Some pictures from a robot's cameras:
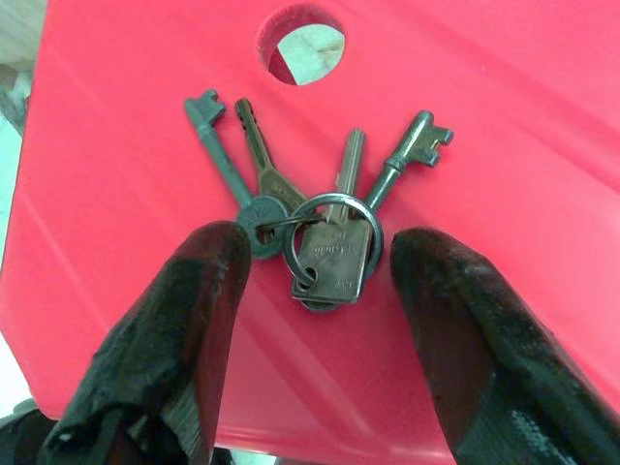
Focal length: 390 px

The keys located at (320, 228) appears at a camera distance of 110 millimetres.
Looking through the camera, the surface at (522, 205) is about 102 millimetres away.
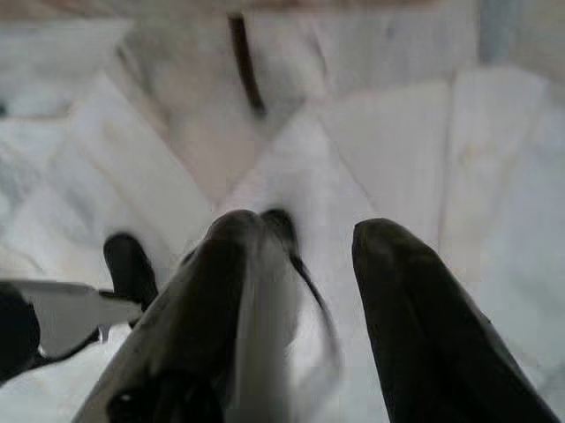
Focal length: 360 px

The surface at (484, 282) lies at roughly 616 millimetres from the camera.
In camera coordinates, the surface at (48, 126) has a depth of 621 millimetres.
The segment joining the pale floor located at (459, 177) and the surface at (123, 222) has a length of 598 millimetres.
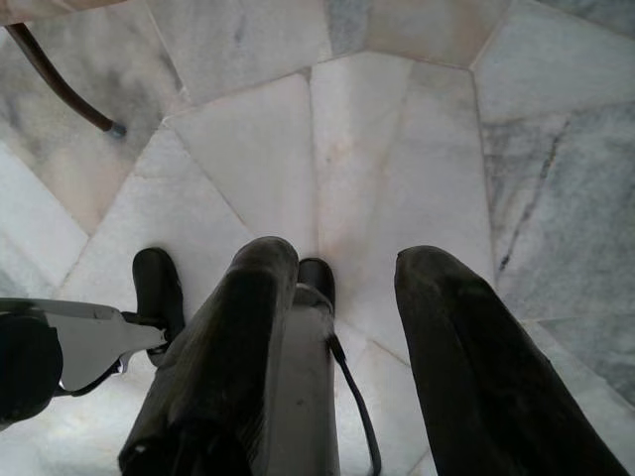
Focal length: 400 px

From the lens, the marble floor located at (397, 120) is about 610 millimetres away.
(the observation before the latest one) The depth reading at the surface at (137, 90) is 606 millimetres.
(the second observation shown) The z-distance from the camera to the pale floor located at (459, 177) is 599 millimetres.
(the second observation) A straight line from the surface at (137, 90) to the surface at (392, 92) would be 428 millimetres long.
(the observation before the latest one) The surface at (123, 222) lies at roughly 653 millimetres from the camera.
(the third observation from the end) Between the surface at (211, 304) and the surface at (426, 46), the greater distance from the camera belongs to the surface at (426, 46).
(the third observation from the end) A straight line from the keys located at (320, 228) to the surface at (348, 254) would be 11 millimetres long.
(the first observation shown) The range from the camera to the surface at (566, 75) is 105 millimetres.
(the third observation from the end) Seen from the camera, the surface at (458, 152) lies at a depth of 110 millimetres.
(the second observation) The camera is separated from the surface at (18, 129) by 626 millimetres.
